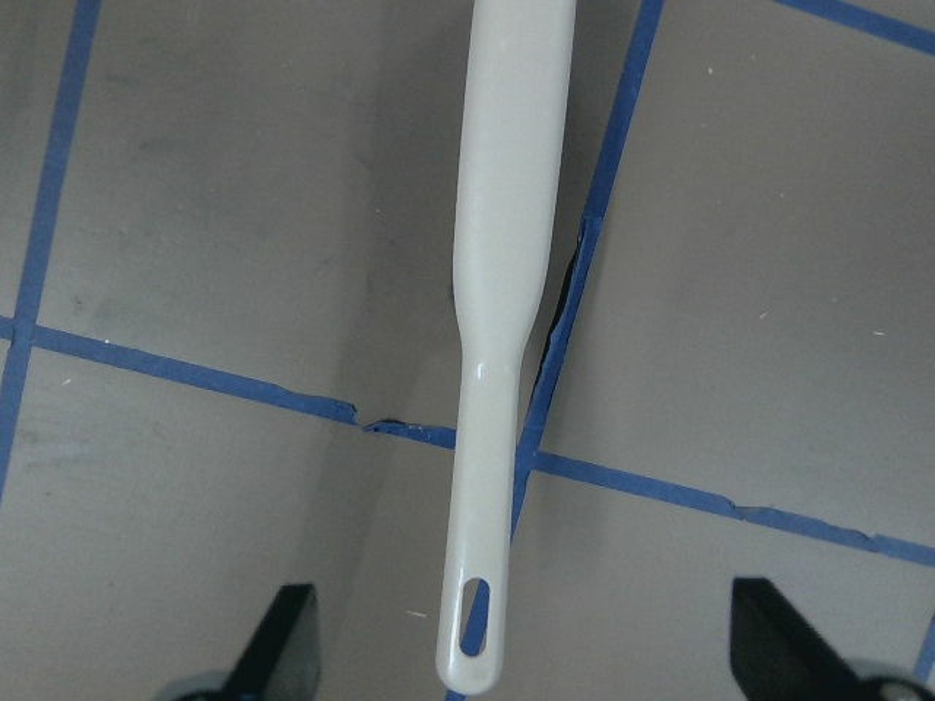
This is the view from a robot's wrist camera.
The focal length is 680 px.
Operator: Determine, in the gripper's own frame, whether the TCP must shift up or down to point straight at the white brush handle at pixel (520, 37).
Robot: up
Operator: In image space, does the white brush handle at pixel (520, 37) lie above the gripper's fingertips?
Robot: yes
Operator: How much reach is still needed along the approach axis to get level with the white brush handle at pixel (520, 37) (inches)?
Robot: 4
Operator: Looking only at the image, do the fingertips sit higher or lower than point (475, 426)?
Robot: lower
